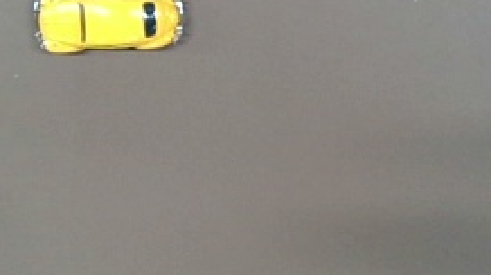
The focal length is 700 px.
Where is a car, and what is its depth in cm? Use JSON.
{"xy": [110, 20], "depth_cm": 50.9}
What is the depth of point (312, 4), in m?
0.54
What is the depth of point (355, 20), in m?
0.54
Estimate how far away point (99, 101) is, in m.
0.55
